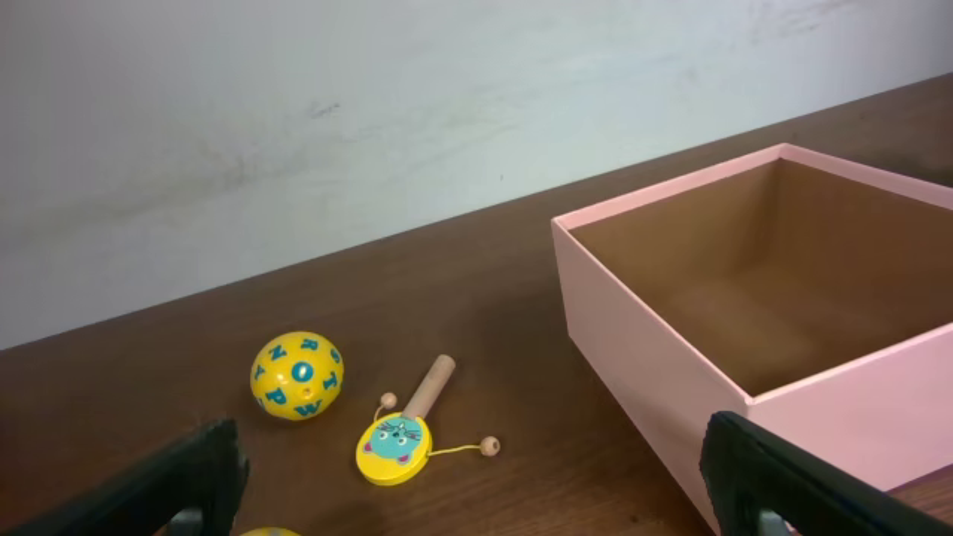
Estimate the position of the wooden handle with respect to the gripper's fingertips: three numbers x, y, z in inches, camera axes x right, y down, z forward.
(-1.2, 2.0, 9.9)
Please report the offset of the one-eyed yellow ball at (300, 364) from the fingertips as a signed x, y, z triple in inches along the camera axes x right, y down, z forward.
(-4.8, 1.2, 9.3)
